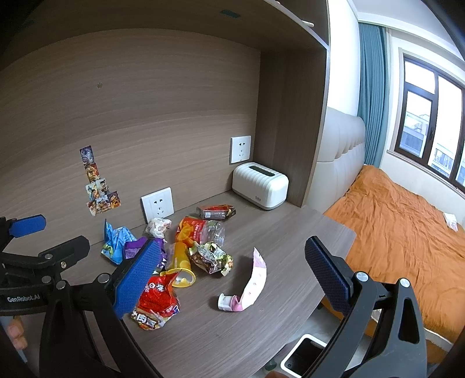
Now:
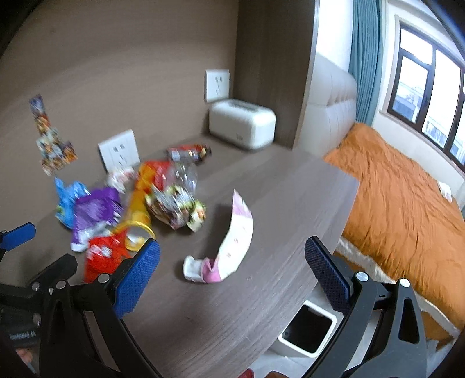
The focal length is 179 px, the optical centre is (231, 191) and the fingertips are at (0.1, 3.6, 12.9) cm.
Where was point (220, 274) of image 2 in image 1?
[242, 306]
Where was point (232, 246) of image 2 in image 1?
[252, 287]
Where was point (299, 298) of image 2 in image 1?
[296, 325]
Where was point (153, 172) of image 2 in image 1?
[191, 228]
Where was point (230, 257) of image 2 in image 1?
[250, 294]
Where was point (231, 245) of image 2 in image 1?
[251, 287]
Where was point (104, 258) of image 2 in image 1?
[158, 292]
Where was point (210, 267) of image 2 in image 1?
[237, 300]
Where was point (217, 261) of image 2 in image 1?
[242, 297]
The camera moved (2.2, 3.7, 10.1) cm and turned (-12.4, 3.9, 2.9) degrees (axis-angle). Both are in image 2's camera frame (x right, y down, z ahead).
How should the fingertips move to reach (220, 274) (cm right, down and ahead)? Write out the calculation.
Same point in image 1: (242, 306)
Lens distortion: too large to triangulate
Depth by eye ≈ 19.2 cm
Right of the camera ≈ -1.3 cm
Down from the camera ≈ 9.8 cm
From the fingertips = (right, down, depth) − fingertips = (-1.3, 9.8, 19.2) − (0.1, 3.6, 12.9) = (-1.4, 6.2, 6.3) cm
Between the fingers? no
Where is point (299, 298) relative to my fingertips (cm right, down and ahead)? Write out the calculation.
Same point in image 1: (296, 325)
Lens distortion: too large to triangulate
Depth by eye ≈ 18.6 cm
Right of the camera ≈ 8.7 cm
Down from the camera ≈ 13.8 cm
From the fingertips = (right, down, depth) − fingertips = (8.7, 13.8, 18.6) − (0.1, 3.6, 12.9) = (8.6, 10.2, 5.7) cm
Between the fingers? no
